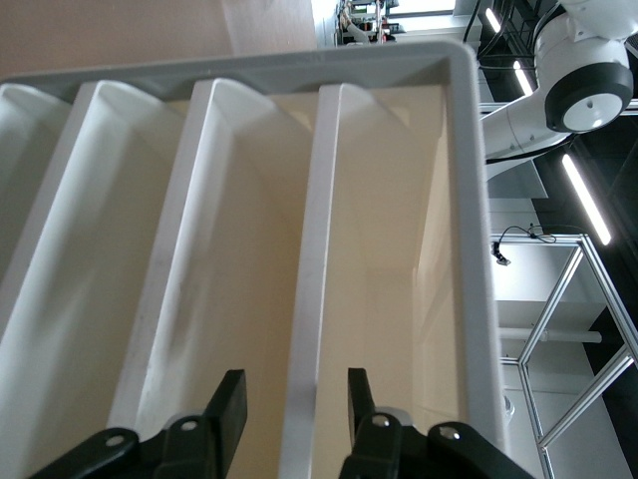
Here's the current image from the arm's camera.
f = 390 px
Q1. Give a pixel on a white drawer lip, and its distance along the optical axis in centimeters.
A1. x=316, y=298, 15.9 cm

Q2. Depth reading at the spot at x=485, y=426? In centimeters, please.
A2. 12.6 cm

